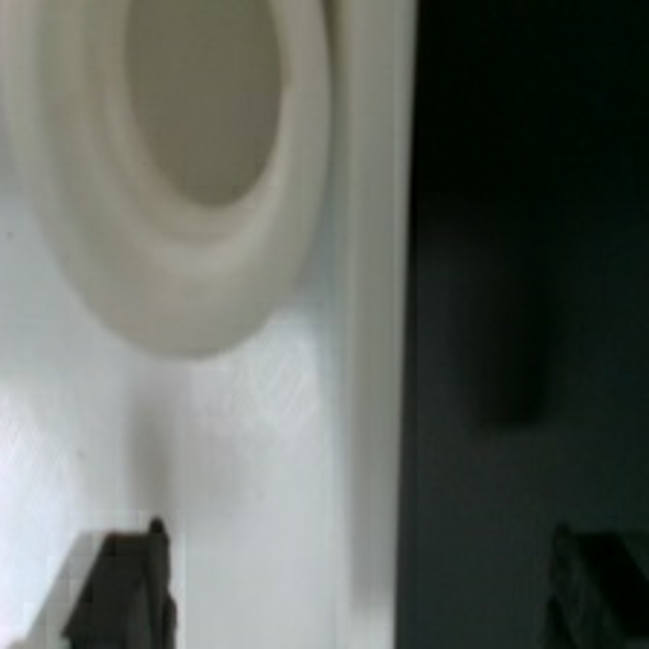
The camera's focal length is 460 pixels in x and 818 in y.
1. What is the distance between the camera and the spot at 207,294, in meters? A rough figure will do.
0.08 m from the camera.
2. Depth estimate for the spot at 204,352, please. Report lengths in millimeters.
I'd say 82 mm.
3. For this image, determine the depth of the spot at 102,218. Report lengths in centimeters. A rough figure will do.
Depth: 8 cm.
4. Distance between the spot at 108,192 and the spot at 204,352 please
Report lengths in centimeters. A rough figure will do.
About 2 cm, straight-line.
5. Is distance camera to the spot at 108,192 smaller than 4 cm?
No.
